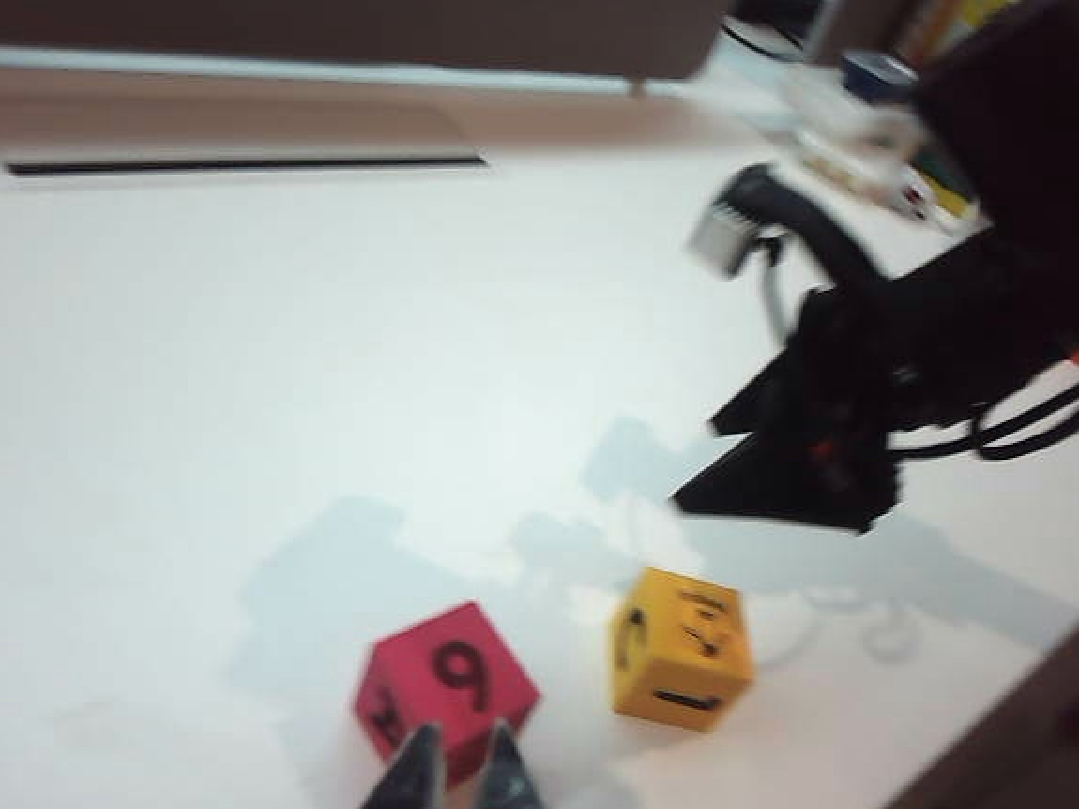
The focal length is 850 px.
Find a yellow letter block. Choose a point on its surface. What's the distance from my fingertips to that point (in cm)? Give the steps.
Where the fingertips would meet: pixel (465, 760), depth: about 9.5 cm
Yellow letter block: pixel (680, 642), depth: about 38.4 cm
Forward = object depth - fingertip depth = 38.4 - 9.5 = 28.9 cm
Right of the fingertips: about 6.8 cm
Down from the fingertips: about 6.3 cm
Distance = sqrt(forward^2 + right^2 + down^2) = sqrt(28.9^2 + 6.8^2 + 6.3^2) = 30.4 cm
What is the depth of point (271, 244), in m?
0.57
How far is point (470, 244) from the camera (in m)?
0.65
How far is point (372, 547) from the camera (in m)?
0.42
